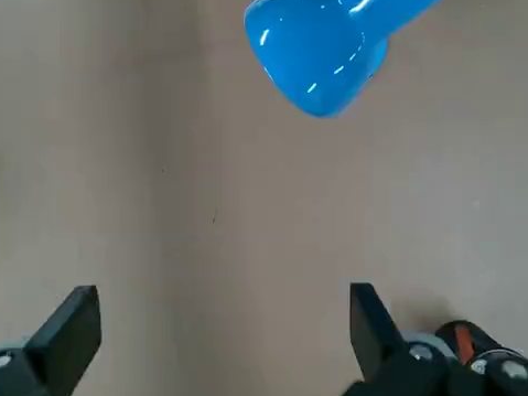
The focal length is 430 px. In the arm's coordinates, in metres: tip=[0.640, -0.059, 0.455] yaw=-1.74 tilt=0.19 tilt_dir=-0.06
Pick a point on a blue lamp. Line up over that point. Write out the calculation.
Blue lamp: at (344, 36)
Going straight down, the gripper lands at: (254, 199)
Gap right in the picture ~ 0.070 m
Gap up in the picture ~ 0.133 m
Picture right, in the arm's axes = (cos(yaw), sin(yaw)) = (cos(-1.74), sin(-1.74)) = (-0.168, -0.986)
Picture up, in the arm's axes = (-sin(yaw), cos(yaw)) = (0.986, -0.168)
Move = gap right * picture right + gap up * picture up = 0.070 * (-0.168, -0.986) + 0.133 * (0.986, -0.168) = (0.119, -0.091) m
Target = tip + move = (0.640, -0.059) + (0.119, -0.091) = (0.759, -0.150) m
Distance to move = sqrt(0.119**2 + (-0.091)**2) = 0.150 m
Lined up before the move (within 0.02 m)? 0.150 >= 0.02, so no
